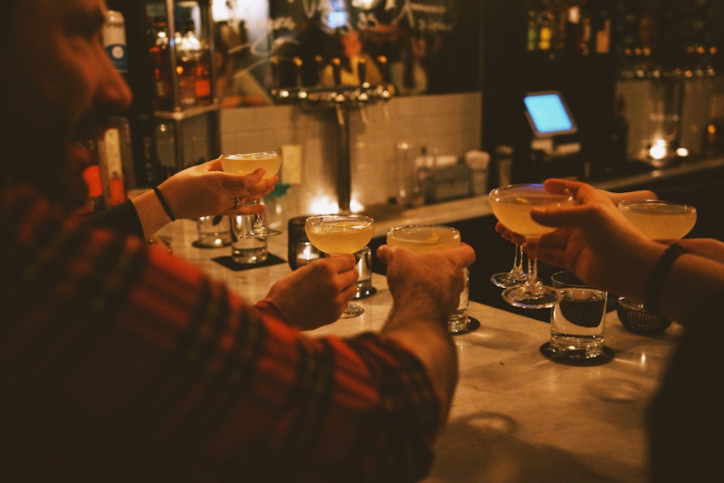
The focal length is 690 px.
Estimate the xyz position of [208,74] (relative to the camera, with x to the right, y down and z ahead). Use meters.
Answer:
(-0.71, -0.77, 3.20)

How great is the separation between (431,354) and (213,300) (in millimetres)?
334

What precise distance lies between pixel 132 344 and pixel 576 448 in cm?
81

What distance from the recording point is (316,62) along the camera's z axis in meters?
4.00

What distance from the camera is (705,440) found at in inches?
30.1

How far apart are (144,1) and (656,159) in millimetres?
4112

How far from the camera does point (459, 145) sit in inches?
184

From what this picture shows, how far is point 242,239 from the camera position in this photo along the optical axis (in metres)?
2.36

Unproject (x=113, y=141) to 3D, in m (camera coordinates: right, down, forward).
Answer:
(-0.99, -0.40, 2.74)

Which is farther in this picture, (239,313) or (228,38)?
(228,38)

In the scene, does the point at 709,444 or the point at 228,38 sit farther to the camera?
the point at 228,38

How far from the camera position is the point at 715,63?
21.1 ft

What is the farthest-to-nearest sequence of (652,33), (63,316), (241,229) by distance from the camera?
(652,33) → (241,229) → (63,316)

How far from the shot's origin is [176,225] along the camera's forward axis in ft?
9.89

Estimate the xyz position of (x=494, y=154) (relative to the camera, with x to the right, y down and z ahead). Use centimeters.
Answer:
(89, -58, 462)

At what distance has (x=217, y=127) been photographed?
347cm

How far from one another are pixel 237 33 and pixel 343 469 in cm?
336

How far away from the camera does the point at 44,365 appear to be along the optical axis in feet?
2.06

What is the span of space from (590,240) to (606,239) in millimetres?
37

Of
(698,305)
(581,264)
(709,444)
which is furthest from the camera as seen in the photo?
(581,264)

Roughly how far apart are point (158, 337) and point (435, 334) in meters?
0.43

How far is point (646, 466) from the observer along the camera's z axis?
3.62 feet

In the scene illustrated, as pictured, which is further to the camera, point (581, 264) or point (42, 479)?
point (581, 264)
